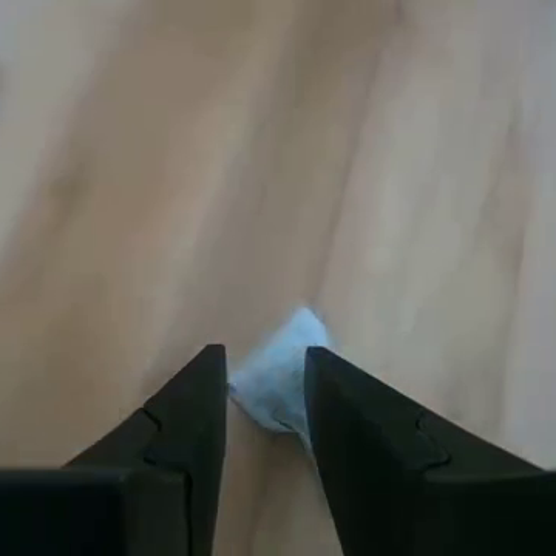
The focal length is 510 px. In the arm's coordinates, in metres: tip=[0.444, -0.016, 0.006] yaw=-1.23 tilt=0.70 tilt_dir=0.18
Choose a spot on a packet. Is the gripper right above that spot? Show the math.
Packet: pixel (275, 383)
Where the gripper would land: (255, 372)
Offset right in the picture ≈ 0.004 m
Offset up in the picture ≈ -0.003 m
Picture right, in the arm's axes = (cos(yaw), sin(yaw)) = (cos(-1.23), sin(-1.23)) = (0.334, -0.942)
Picture up, in the arm's axes = (-sin(yaw), cos(yaw)) = (0.942, 0.334)
Move = offset right × picture right + offset up × picture up = 0.004 × (0.334, -0.942) + (-0.003) × (0.942, 0.334) = (-0.001, -0.005) m
Goal = tip + move = (0.444, -0.016) + (-0.001, -0.005) = (0.443, -0.021) m
Distance to move = √((-0.001)² + (-0.005)²) = 0.005 m
Lined up (within 0.02 m)? 0.005 < 0.02, so yes
